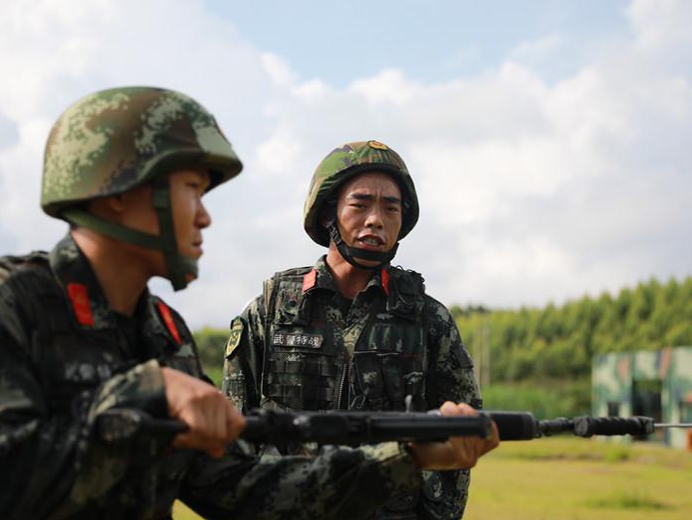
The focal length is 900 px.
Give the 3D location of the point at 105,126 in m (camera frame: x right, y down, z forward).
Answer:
(-0.78, -0.43, 2.92)

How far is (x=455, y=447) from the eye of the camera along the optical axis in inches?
123

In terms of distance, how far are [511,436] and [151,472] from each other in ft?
4.54

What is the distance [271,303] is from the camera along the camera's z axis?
16.2 ft

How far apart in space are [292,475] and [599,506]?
14.9 metres

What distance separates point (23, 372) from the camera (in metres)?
2.49

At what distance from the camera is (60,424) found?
8.02 ft

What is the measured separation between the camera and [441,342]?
4882 mm

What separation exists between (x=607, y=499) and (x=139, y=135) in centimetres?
1621

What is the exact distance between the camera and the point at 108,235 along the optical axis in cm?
285

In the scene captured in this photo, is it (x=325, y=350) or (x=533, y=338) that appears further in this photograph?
(x=533, y=338)

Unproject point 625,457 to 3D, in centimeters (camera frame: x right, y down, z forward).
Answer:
(898, 634, 2919)

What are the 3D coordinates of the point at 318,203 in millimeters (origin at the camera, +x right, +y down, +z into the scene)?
(-161, -325, 5212)

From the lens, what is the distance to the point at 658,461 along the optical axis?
27594 mm

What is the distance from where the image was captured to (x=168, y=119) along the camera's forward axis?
296cm

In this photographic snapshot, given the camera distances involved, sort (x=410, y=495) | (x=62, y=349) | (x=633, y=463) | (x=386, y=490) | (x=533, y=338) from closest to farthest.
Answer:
(x=62, y=349) < (x=386, y=490) < (x=410, y=495) < (x=633, y=463) < (x=533, y=338)

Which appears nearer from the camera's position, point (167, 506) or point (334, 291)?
point (167, 506)

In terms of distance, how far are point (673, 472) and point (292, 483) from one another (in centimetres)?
2327

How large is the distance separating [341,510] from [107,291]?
112 centimetres

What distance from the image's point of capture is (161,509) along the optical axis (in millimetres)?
2997

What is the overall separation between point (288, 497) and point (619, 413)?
3801 centimetres

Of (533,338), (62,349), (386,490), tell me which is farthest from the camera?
(533,338)

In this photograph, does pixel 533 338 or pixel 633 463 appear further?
pixel 533 338
